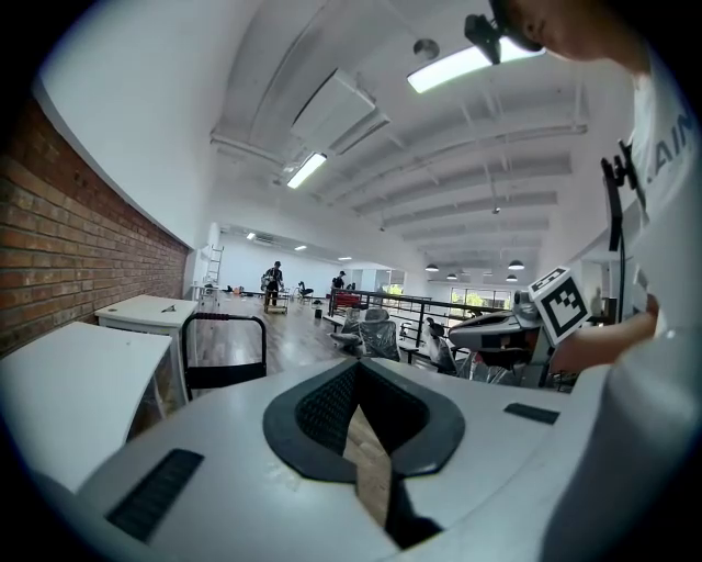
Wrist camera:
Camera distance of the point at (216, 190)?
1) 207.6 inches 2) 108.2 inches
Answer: 2
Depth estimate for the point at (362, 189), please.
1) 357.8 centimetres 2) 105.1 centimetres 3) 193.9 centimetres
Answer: 1
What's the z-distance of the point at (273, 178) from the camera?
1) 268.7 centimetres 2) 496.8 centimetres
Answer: 1
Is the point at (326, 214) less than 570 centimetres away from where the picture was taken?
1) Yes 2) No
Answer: 1
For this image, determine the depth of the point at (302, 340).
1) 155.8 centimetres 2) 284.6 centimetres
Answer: 2
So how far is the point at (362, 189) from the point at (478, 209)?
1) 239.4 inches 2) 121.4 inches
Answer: 2
